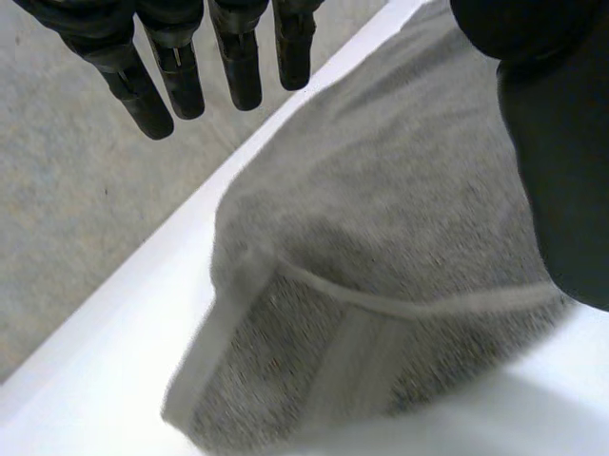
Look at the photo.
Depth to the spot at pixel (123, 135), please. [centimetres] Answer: roughly 59.5 cm
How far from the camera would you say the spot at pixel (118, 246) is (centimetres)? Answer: roughly 61.5 cm
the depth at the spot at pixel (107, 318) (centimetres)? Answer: roughly 48.2 cm
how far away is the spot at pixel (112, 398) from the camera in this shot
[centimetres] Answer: roughly 34.4 cm
